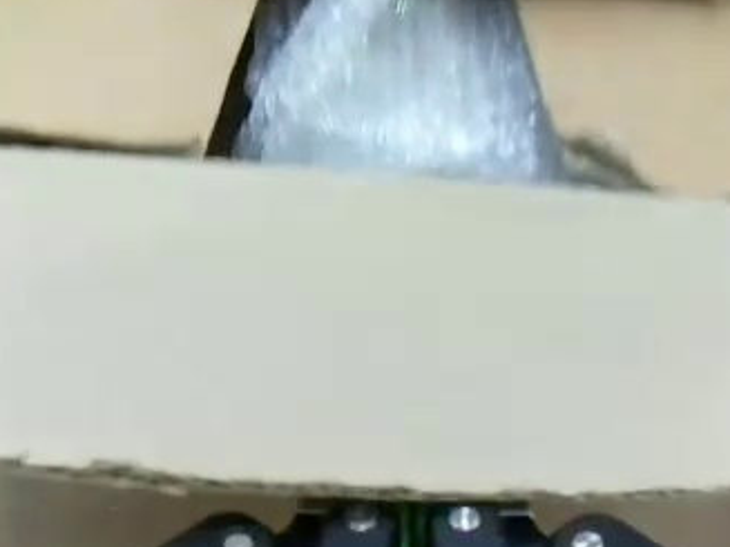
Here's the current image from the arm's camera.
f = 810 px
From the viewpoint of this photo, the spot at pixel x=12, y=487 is 25.7 centimeters away.
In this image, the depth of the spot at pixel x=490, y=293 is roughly 17.8 centimeters.
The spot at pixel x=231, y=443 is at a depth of 12.7 centimeters.
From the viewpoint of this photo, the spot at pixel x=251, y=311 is 15.8 centimeters away.
